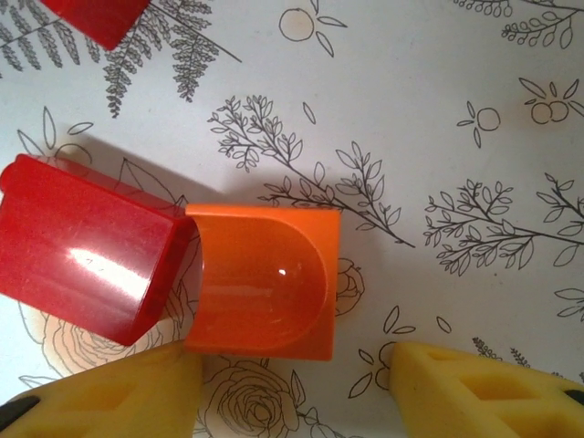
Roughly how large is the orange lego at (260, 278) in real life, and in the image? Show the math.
Actual size ≈ 3.1 cm
Edge pixels: (257, 356), (263, 207)
Size in the image = √((263 − 257)² + (356 − 207)²) = 149 px
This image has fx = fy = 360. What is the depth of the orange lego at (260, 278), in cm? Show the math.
Depth = focal length × actual size / size in the image = 360 × 3.1 / 149 = 7.5 cm
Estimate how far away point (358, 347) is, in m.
0.09
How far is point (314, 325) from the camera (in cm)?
7.3
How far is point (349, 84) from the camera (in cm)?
8.7
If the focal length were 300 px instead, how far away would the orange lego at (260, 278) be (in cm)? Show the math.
Depth = focal length × actual size / size in the image = 300 × 3.1 / 149 = 6.2 cm
